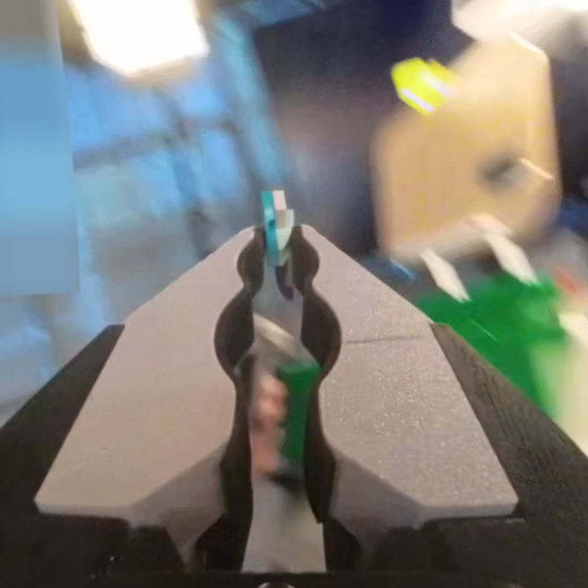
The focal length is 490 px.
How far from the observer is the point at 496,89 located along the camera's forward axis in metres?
0.580

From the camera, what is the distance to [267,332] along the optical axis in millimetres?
302

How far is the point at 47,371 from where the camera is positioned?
2953 millimetres

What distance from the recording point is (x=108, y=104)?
9.975ft

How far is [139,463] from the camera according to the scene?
0.230 feet

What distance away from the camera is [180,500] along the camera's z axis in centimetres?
6.8

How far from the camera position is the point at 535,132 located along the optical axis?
1.725 feet

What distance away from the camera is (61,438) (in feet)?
0.241

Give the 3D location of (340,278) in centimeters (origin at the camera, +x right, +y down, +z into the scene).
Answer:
(1.0, -0.4, 11.0)

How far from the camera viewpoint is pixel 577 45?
68.8cm
